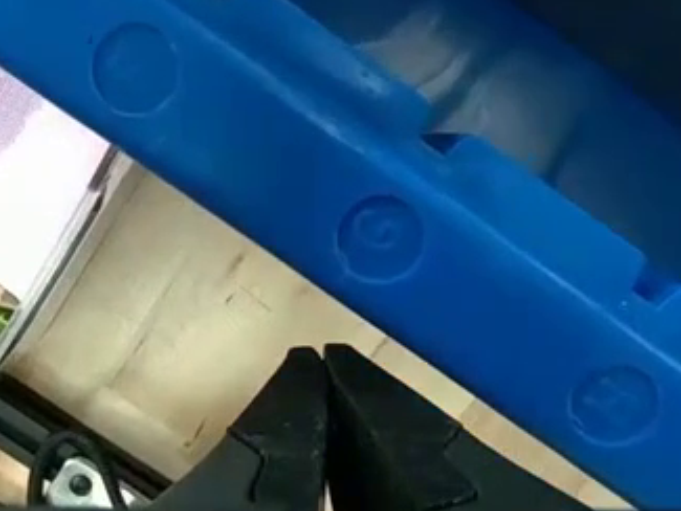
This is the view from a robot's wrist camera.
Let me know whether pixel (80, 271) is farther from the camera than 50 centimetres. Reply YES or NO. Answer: NO.
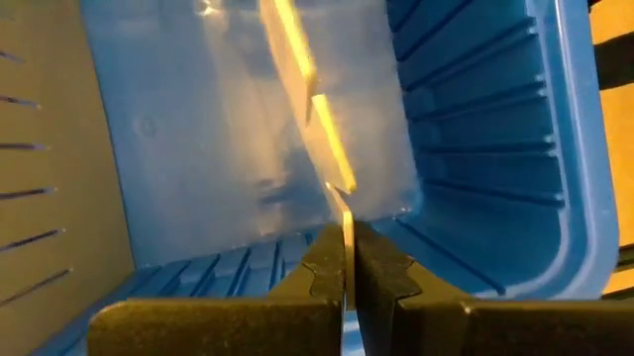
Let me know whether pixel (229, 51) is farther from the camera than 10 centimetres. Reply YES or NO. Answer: YES.
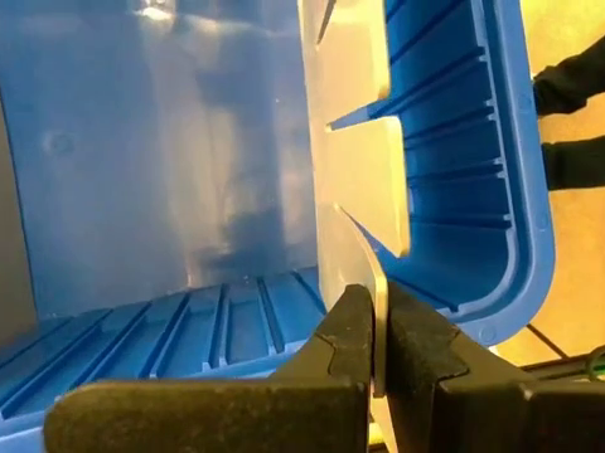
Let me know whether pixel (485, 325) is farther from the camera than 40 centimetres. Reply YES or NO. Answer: NO.
